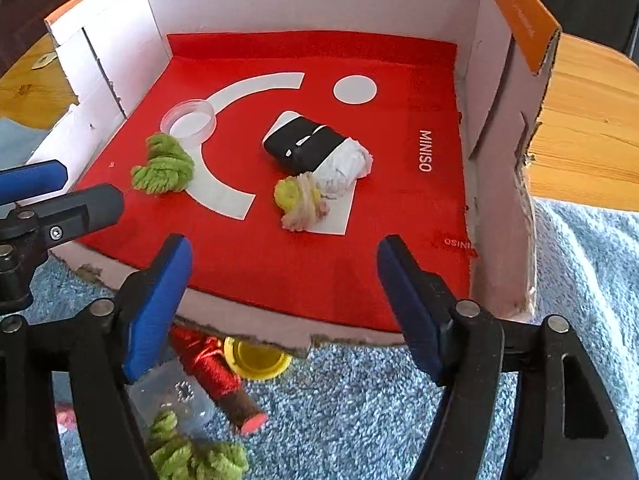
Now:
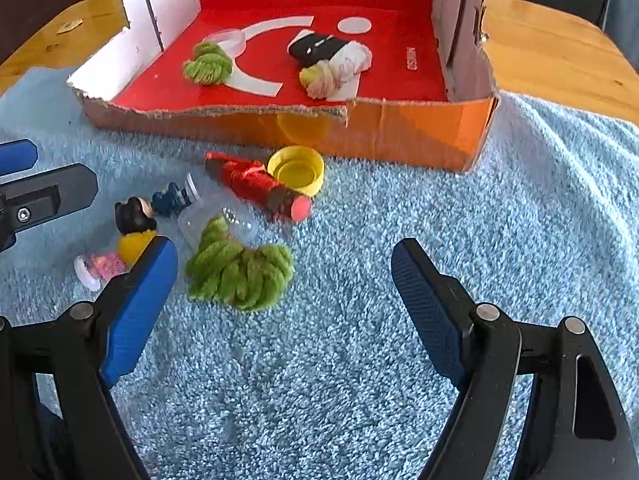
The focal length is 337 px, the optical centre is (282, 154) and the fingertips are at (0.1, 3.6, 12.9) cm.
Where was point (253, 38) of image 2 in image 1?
[227, 108]
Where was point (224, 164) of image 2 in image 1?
[175, 334]
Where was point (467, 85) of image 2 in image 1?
[497, 219]
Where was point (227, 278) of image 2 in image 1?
[177, 478]
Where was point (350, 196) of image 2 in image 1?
[323, 379]
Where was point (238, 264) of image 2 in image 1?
[187, 469]
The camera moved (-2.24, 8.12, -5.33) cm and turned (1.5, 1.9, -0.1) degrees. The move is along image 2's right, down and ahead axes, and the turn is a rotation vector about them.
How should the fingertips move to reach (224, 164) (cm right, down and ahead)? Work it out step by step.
Match in image 1: (175, 334)
Lens distortion: too large to triangulate
Estimated depth ~ 18.2 cm
Right of the camera = (x - centre x) * depth / focal length = (224 - 282) * 18.2 / 337 = -3.1 cm
Down from the camera = (y - centre y) * depth / focal length = (164 - 154) * 18.2 / 337 = 0.5 cm
From the fingertips = (right, down, depth) - fingertips = (-3.1, 0.5, 18.2) - (0.1, 3.6, 12.9) = (-3.2, -3.1, 5.3) cm
Between the fingers? no
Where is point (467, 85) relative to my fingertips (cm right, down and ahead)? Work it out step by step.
Match in image 1: (497, 219)
Lens distortion: too large to triangulate
Estimated depth ~ 19.1 cm
Right of the camera ~ 11.9 cm
Down from the camera ~ -4.4 cm
From the fingertips = (right, down, depth) - fingertips = (11.9, -4.4, 19.1) - (0.1, 3.6, 12.9) = (11.8, -8.0, 6.2) cm
Between the fingers? no
